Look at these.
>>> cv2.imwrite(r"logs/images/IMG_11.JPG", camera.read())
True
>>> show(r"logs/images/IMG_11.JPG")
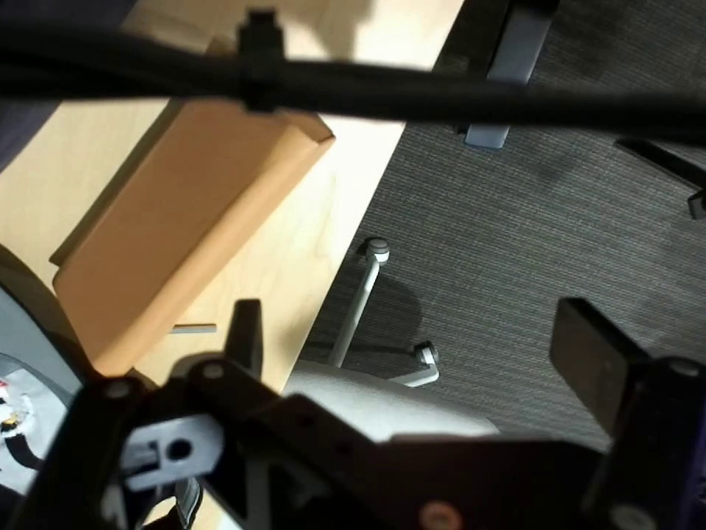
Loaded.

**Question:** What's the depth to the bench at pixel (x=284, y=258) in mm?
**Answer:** 326 millimetres or so.

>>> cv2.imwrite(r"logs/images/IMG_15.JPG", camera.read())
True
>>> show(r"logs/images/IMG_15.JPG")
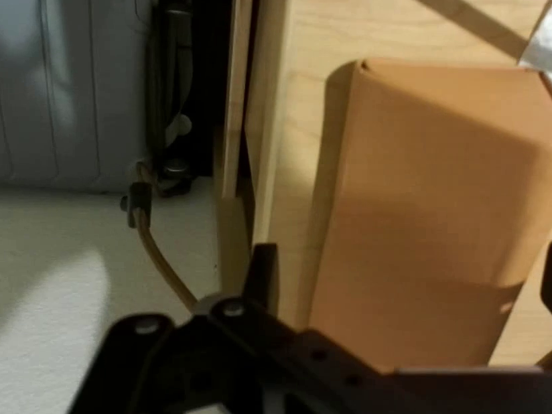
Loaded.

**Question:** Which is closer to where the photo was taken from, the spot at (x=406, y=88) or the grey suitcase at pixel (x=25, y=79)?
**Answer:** It's the spot at (x=406, y=88).

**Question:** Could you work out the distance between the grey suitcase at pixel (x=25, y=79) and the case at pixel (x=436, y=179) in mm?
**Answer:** Estimated: 696 millimetres.

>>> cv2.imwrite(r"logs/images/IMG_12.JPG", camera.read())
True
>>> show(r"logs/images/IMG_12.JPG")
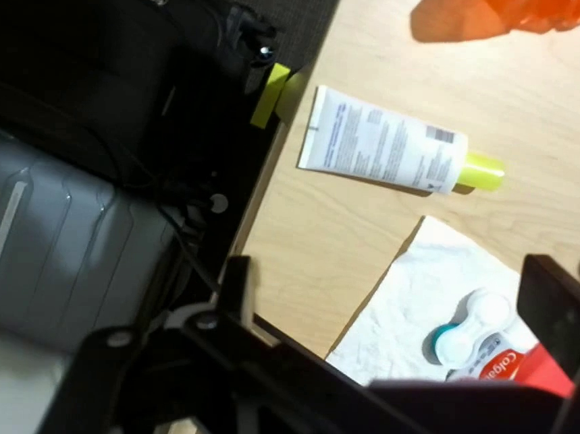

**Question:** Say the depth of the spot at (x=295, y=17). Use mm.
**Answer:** Roughly 1045 millimetres.

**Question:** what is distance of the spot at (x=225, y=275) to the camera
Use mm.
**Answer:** Estimated at 140 millimetres.

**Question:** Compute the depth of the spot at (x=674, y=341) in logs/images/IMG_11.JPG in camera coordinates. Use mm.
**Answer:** I'd say 1541 millimetres.

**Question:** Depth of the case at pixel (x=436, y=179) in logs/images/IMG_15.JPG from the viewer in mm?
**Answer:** Somewhere near 143 millimetres.

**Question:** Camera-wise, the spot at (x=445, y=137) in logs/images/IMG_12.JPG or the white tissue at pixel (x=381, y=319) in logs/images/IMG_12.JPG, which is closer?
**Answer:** The nearer one is the spot at (x=445, y=137) in logs/images/IMG_12.JPG.

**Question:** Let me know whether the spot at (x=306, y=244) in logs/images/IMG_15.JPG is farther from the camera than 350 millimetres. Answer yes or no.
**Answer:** no

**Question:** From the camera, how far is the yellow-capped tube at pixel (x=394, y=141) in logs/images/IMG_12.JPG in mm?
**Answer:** Roughly 306 millimetres from the viewpoint.

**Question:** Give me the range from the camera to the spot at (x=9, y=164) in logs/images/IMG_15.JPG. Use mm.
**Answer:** I'd estimate 764 millimetres.

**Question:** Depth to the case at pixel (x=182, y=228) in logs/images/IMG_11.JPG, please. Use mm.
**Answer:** I'd say 247 millimetres.

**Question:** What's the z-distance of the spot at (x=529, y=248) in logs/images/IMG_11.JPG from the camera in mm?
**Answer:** It's roughly 1316 millimetres from the lens.

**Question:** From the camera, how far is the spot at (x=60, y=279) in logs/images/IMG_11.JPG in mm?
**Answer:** 284 millimetres, roughly.

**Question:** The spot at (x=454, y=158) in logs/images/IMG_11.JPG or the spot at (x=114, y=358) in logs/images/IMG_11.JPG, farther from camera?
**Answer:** I'd go with the spot at (x=454, y=158) in logs/images/IMG_11.JPG.

